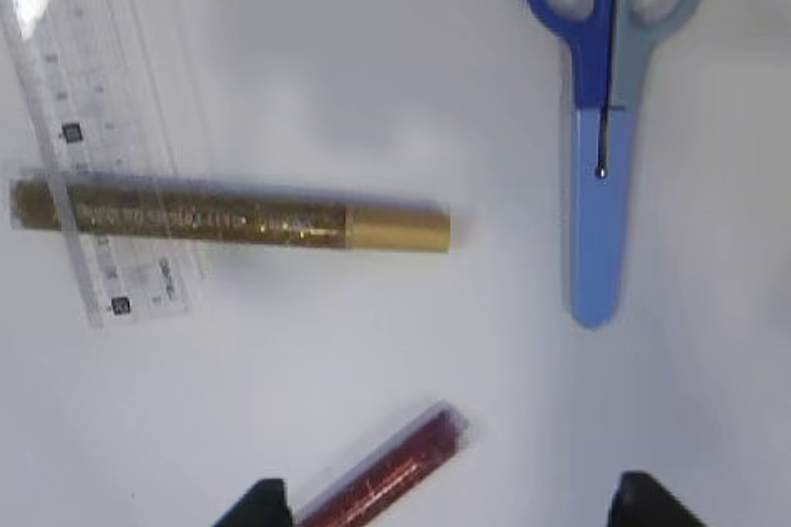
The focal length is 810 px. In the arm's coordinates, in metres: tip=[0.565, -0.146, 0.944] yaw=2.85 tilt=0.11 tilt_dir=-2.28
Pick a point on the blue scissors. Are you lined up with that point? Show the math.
Blue scissors: at (597, 125)
Where the gripper would land: (415, 257)
Gap right in the picture ≈ 0.056 m
Gap up in the picture ≈ 0.042 m
Picture right, in the arm's axes = (cos(yaw), sin(yaw)) = (cos(2.85), sin(2.85)) = (-0.958, 0.287)
Picture up, in the arm's axes = (-sin(yaw), cos(yaw)) = (-0.287, -0.958)
Move = gap right × picture right + gap up × picture up = 0.056 × (-0.958, 0.287) + 0.042 × (-0.287, -0.958) = (-0.066, -0.024) m
New position = tip + move = (0.565, -0.146) + (-0.066, -0.024) = (0.499, -0.170) m
Length of the move = √((-0.066)² + (-0.024)²) = 0.070 m
Lined up (within 0.02 m)? 0.070 ≥ 0.02, so no
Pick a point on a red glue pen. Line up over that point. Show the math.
Red glue pen: at (376, 492)
Where the gripper would land: (415, 257)
Gap right in the picture ≈ -0.014 m
Gap up in the picture ≈ -0.076 m
Picture right, in the arm's axes = (cos(yaw), sin(yaw)) = (cos(2.85), sin(2.85)) = (-0.958, 0.287)
Picture up, in the arm's axes = (-sin(yaw), cos(yaw)) = (-0.287, -0.958)
Move = gap right × picture right + gap up × picture up = -0.014 × (-0.958, 0.287) + (-0.076) × (-0.287, -0.958) = (0.035, 0.069) m
New position = tip + move = (0.565, -0.146) + (0.035, 0.069) = (0.600, -0.077) m
Length of the move = √(0.035² + 0.069²) = 0.077 m
Already lined up (within 0.02 m)? 0.077 ≥ 0.02, so no
